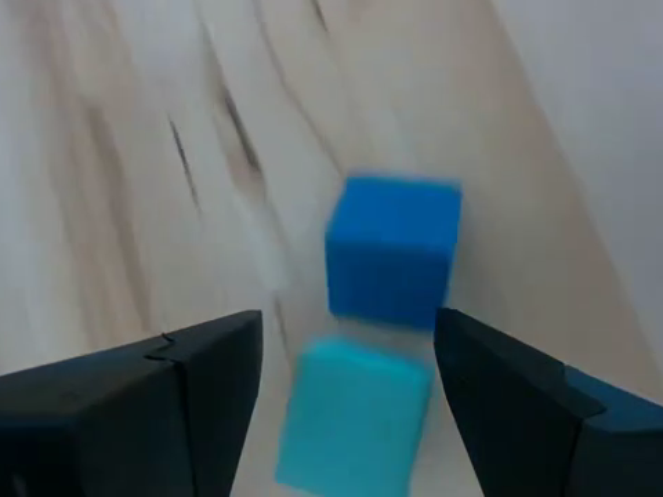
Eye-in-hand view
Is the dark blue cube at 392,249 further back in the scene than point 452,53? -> Nope
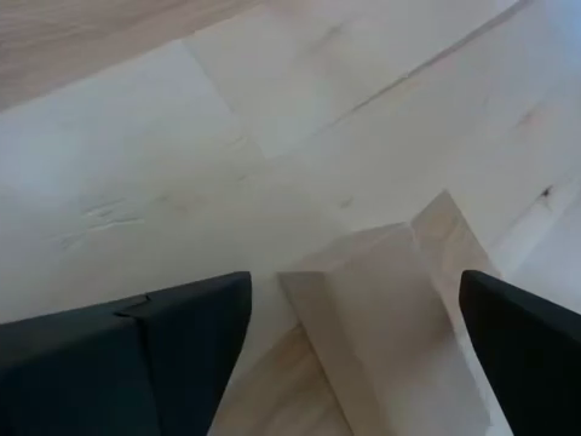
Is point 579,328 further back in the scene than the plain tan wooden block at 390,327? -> Nope
